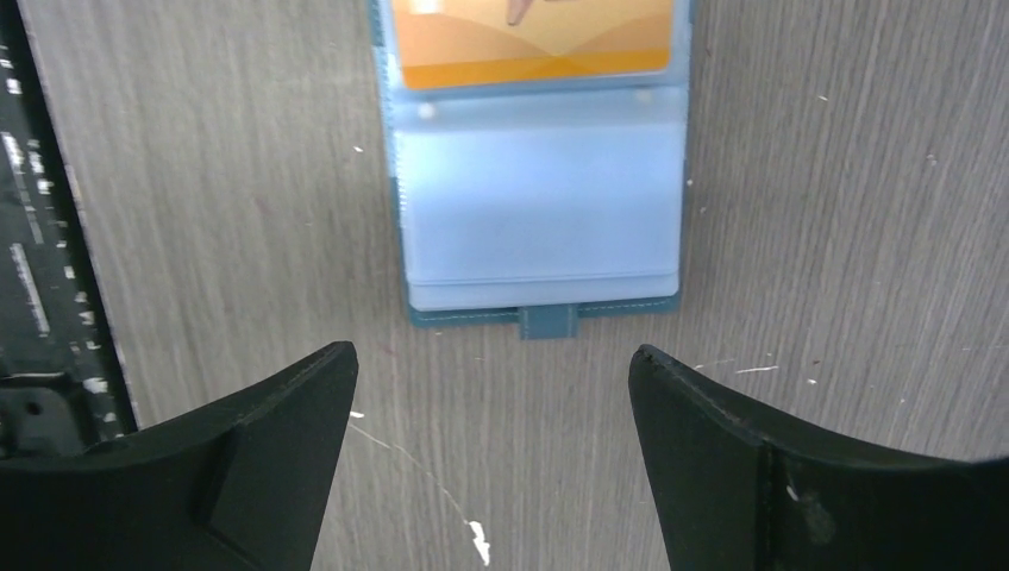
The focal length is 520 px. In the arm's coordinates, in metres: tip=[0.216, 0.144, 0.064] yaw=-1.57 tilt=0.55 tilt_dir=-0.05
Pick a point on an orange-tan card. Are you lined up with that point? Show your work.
Orange-tan card: at (474, 42)
Going straight down, the gripper lands at: (486, 309)
Error right in the image: about -0.003 m
Error up in the image: about 0.088 m
Image right, in the arm's axes = (cos(yaw), sin(yaw)) = (cos(-1.57), sin(-1.57)) = (0.001, -1.000)
Image up, in the arm's axes = (-sin(yaw), cos(yaw)) = (1.000, 0.001)
Move = error right * image right + error up * image up = -0.003 * (0.001, -1.000) + 0.088 * (1.000, 0.001) = (0.088, 0.003) m
Goal = tip + move = (0.216, 0.144) + (0.088, 0.003) = (0.304, 0.147) m
Length of the move = sqrt(0.088^2 + 0.003^2) = 0.088 m
Lined up (within 0.02 m)? 0.088 >= 0.02, so no
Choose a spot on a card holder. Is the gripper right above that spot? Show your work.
Card holder: at (537, 173)
Going straight down, the gripper lands at: (486, 309)
Error right in the image: about 0.017 m
Error up in the image: about 0.048 m
Image right, in the arm's axes = (cos(yaw), sin(yaw)) = (cos(-1.57), sin(-1.57)) = (0.001, -1.000)
Image up, in the arm's axes = (-sin(yaw), cos(yaw)) = (1.000, 0.001)
Move = error right * image right + error up * image up = 0.017 * (0.001, -1.000) + 0.048 * (1.000, 0.001) = (0.048, -0.017) m
Goal = tip + move = (0.216, 0.144) + (0.048, -0.017) = (0.264, 0.127) m
Length of the move = sqrt(0.048^2 + (-0.017)^2) = 0.051 m
Lined up (within 0.02 m)? 0.051 >= 0.02, so no
